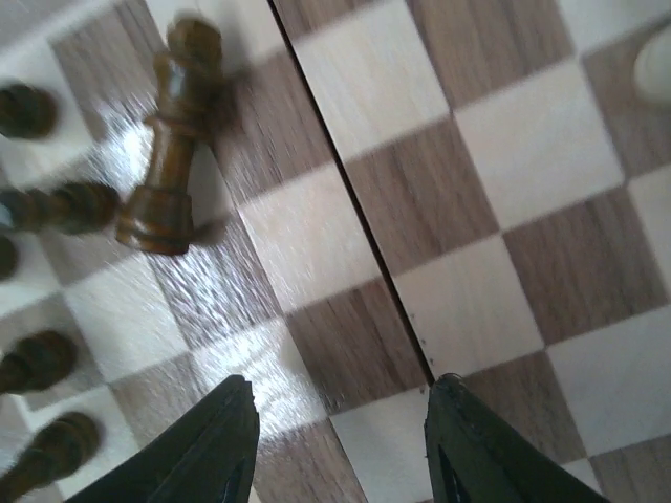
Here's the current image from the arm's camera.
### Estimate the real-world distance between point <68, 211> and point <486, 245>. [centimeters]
10.4 cm.

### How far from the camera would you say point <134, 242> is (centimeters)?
9.5 cm.

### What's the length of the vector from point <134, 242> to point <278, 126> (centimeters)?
4.4 cm.

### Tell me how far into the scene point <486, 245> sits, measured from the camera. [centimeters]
9.9 cm.

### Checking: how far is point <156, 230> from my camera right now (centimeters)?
9.4 cm.

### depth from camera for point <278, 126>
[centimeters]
10.2 cm.

